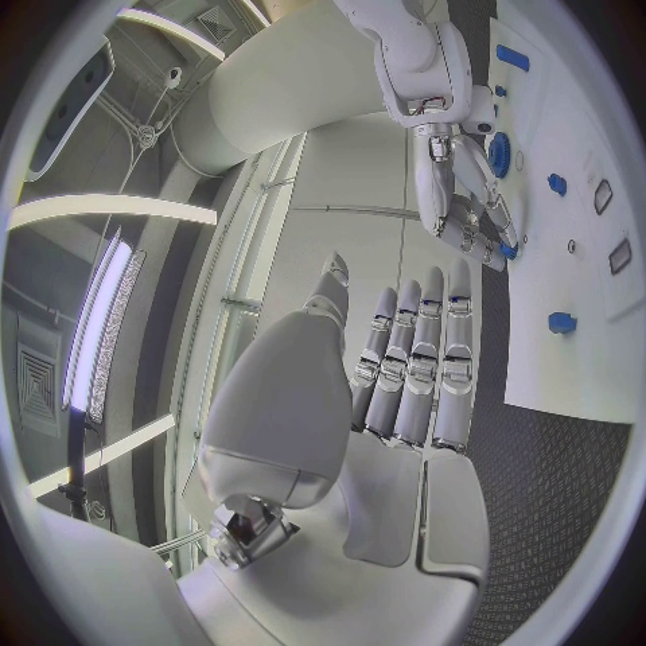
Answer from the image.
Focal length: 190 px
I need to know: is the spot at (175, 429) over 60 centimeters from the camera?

yes

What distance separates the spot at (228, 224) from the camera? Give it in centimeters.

about 169.8 centimeters

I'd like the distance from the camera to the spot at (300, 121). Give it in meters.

about 1.145 meters

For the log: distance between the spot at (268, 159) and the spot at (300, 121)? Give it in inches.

about 42.5 inches

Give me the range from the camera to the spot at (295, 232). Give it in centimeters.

about 125.2 centimeters

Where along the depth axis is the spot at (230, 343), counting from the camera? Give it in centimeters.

about 171.9 centimeters

